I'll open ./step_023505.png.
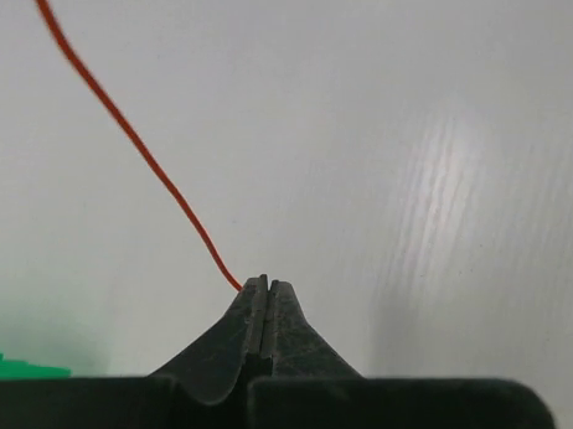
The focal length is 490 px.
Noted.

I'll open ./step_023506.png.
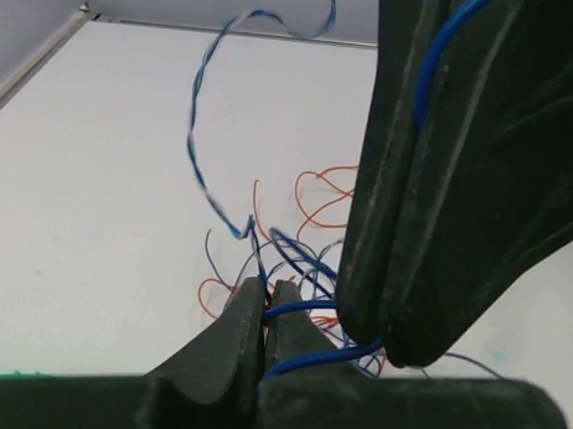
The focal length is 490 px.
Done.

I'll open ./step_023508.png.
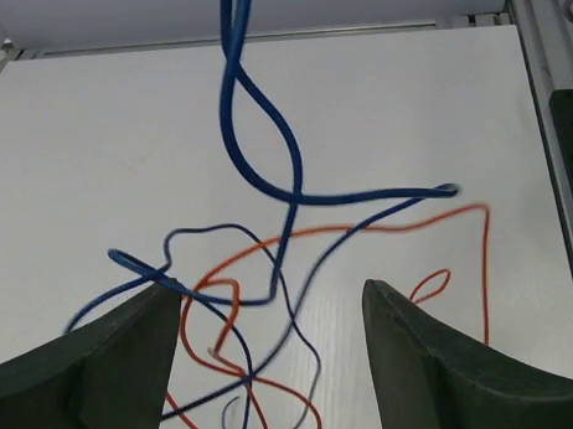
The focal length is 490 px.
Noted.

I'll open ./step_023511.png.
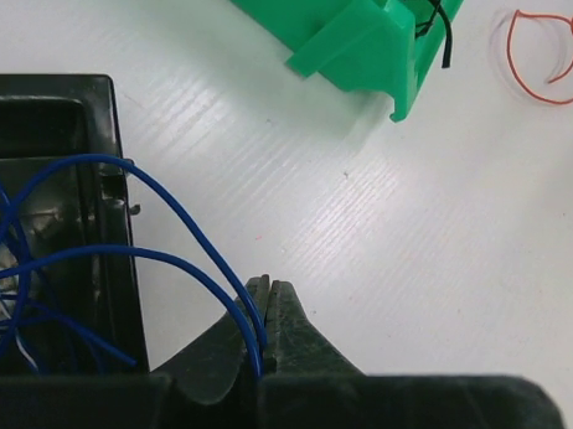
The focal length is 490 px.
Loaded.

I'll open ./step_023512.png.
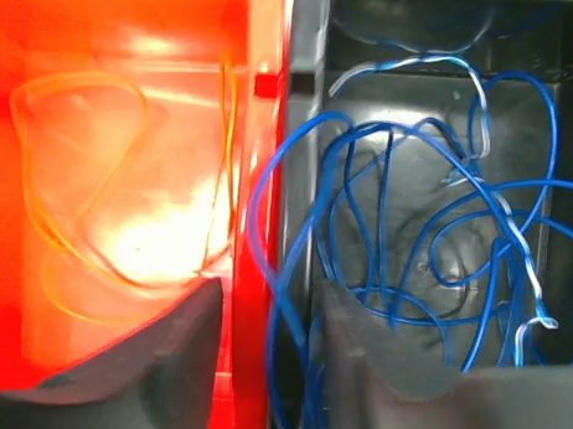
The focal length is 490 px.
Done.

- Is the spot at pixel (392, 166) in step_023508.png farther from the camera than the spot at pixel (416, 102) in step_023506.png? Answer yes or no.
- yes
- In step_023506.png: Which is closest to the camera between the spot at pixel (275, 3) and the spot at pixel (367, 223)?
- the spot at pixel (367, 223)
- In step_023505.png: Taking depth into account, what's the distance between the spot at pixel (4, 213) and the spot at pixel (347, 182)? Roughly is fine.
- ~25 centimetres
